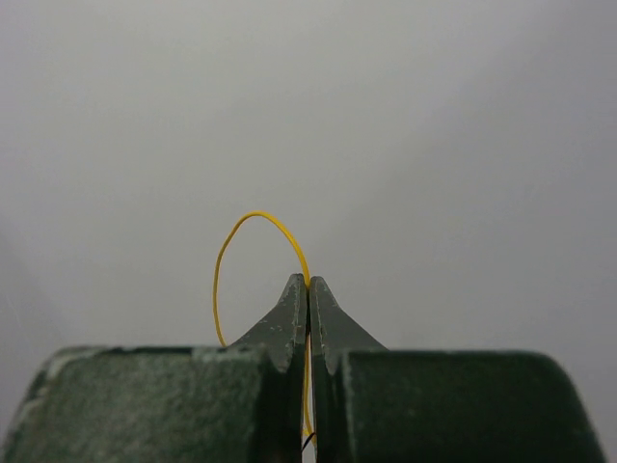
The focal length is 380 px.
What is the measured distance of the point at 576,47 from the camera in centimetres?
21.3

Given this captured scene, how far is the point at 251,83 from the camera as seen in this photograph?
0.312m

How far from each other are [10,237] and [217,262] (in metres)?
0.379

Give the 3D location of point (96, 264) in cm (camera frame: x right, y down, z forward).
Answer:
(-25.8, 3.5, 44.9)

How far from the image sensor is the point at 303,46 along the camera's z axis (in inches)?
11.24

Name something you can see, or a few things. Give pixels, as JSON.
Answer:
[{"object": "thin yellow wire", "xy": [255, 213]}]

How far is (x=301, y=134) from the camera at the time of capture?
0.984 feet

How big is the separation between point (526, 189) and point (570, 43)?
85mm

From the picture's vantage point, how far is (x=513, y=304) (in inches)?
10.00

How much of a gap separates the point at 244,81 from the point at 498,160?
0.680 ft

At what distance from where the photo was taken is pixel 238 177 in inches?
13.17

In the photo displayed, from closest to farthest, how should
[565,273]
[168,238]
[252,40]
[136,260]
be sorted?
[565,273]
[252,40]
[168,238]
[136,260]

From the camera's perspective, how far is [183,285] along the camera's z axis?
1.276 ft

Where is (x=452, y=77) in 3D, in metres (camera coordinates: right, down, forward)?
(0.091, -0.103, 0.244)

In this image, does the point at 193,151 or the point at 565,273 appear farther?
the point at 193,151

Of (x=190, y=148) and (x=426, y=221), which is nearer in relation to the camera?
(x=426, y=221)

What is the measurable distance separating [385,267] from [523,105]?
0.141 metres

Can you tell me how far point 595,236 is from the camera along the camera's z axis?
22.7 cm
